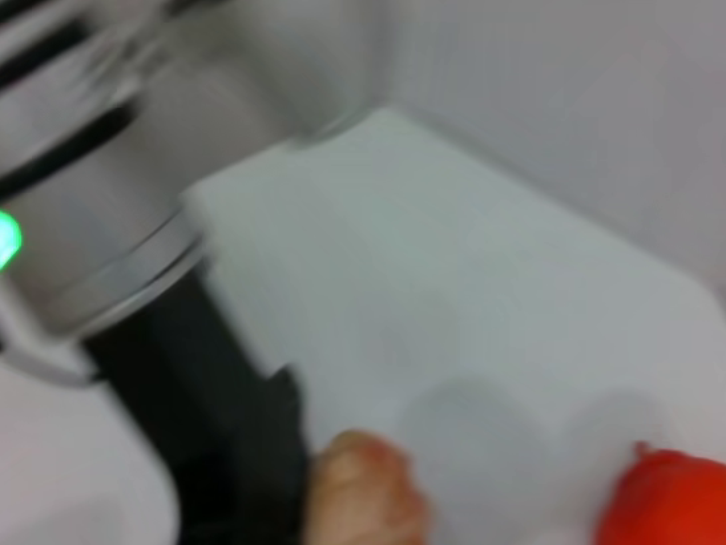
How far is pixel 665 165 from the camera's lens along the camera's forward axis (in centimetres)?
50.4

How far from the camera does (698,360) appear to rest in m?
0.463

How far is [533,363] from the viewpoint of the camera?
1.582ft

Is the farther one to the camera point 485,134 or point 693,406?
point 485,134

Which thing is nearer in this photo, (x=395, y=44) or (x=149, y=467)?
(x=149, y=467)

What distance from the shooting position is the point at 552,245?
0.562 meters

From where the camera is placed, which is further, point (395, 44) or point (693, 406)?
point (395, 44)

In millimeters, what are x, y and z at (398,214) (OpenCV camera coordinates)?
(27, -45, 619)

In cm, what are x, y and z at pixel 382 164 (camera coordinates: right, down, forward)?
(1.6, -9.2, 67.8)

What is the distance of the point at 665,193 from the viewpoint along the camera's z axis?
1.687 ft

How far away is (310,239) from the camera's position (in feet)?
2.018

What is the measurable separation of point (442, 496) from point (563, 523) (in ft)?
0.205

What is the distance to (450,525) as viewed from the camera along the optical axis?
0.410 m

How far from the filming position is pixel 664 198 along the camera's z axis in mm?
517

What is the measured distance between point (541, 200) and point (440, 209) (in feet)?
0.250

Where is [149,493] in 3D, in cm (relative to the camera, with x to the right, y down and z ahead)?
(-12.0, 12.4, 46.0)

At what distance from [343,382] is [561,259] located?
175mm

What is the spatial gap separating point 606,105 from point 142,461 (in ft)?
1.189

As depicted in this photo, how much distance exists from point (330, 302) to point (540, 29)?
231 millimetres

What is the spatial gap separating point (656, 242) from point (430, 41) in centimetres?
23.7

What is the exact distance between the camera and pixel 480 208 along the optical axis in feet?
1.995
